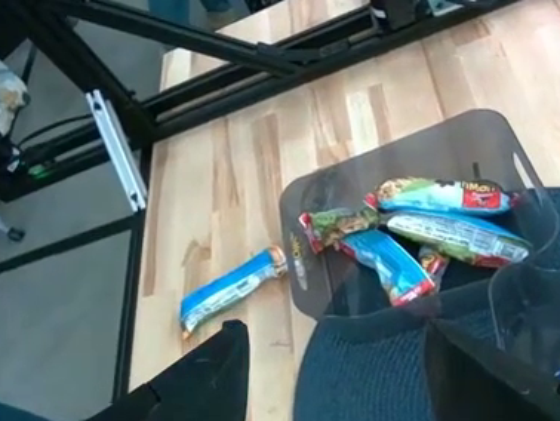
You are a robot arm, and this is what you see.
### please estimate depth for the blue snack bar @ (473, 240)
378 millimeters

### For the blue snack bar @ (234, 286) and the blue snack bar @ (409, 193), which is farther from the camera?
the blue snack bar @ (234, 286)

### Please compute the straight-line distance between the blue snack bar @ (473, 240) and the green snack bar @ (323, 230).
134 millimeters

